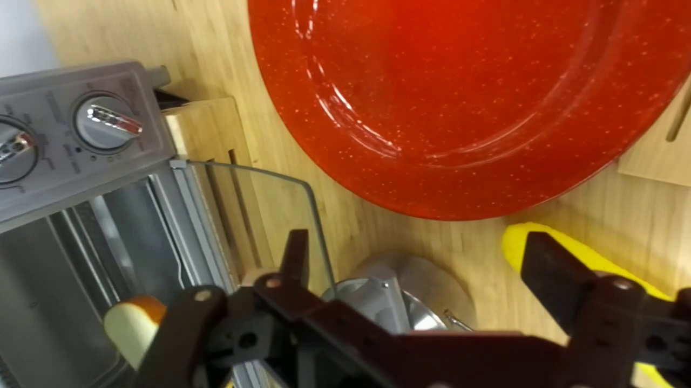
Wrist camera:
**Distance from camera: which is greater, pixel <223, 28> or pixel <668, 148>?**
pixel <223, 28>

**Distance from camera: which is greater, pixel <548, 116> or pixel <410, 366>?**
pixel <548, 116>

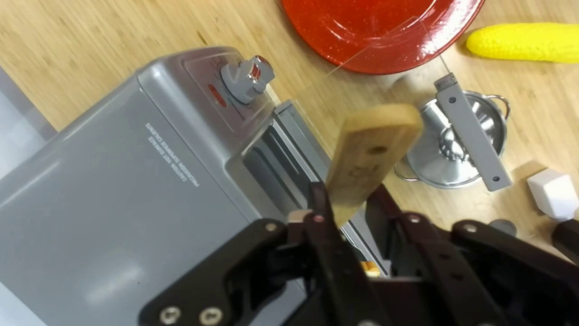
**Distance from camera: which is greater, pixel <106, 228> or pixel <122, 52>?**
pixel <122, 52>

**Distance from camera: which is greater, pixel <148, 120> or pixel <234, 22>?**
pixel <234, 22>

